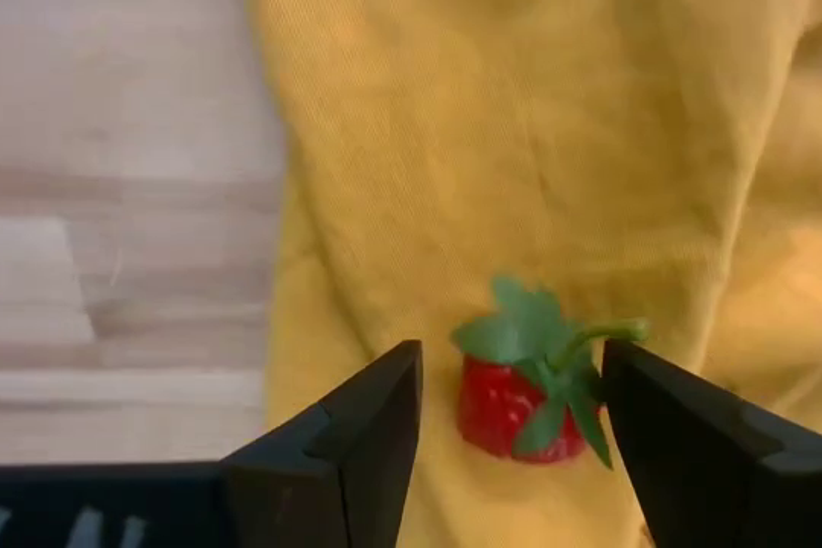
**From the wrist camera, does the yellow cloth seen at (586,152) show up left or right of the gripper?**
Right.

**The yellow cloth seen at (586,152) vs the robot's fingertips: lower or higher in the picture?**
Higher.

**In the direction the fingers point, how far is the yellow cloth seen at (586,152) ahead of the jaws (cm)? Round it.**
About 1 cm.

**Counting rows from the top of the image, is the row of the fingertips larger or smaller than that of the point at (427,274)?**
Larger.

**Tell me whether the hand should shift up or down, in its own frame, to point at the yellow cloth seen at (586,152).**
Up.

